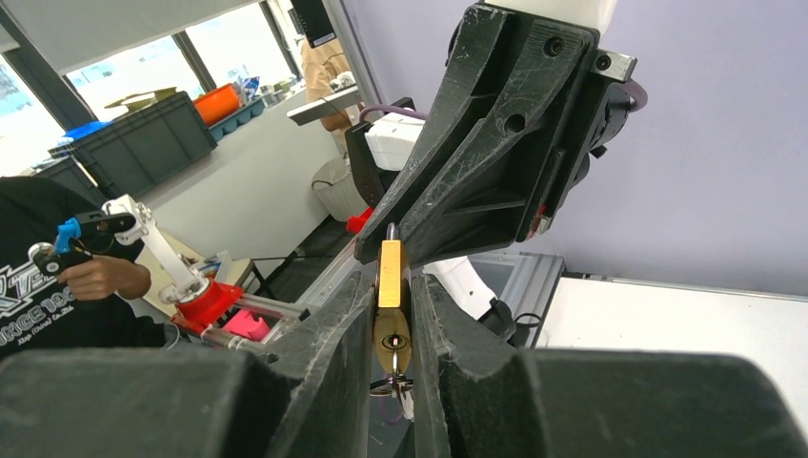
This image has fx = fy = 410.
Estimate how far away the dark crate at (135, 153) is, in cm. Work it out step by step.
Physical size ~ 57.4 cm
Edges: (92, 176), (202, 121)
Size in pixels = sqrt((202 - 92)**2 + (176 - 121)**2) = 123 px
Distance = focal length * physical size / size in pixels = 410 * 57.4 / 123 = 191.3 cm
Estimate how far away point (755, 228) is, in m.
0.61
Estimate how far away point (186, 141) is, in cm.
207.0
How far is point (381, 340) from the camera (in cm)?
12.2
